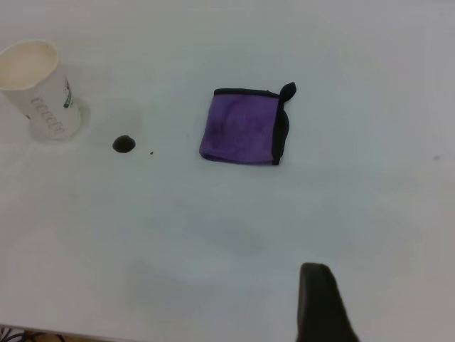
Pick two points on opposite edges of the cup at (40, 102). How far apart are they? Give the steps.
Real size ≈ 13.2 cm
Opposite edges: (18, 43), (54, 138)
Size in the image = √((54 - 18)² + (138 - 43)²) = 102 px
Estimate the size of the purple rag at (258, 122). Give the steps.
Real size ≈ 11.4 cm
Opposite edges: (208, 113), (288, 128)
Size in the image = √((288 - 208)² + (128 - 113)²) = 81 px
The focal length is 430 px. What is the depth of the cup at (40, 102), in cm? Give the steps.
Distance from the camera = focal length · real size / size in the image = 430 · 13.2 / 102 = 55.6 cm
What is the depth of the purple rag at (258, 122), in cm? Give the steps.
Distance from the camera = focal length · real size / size in the image = 430 · 11.4 / 81 = 60.5 cm
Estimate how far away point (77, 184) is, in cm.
57.5
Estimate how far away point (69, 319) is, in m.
0.481
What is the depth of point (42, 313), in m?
0.487
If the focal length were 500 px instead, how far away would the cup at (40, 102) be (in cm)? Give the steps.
Distance from the camera = focal length · real size / size in the image = 500 · 13.2 / 102 = 64.7 cm
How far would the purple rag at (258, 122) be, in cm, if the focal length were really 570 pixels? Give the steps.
Distance from the camera = focal length · real size / size in the image = 570 · 11.4 / 81 = 80.2 cm
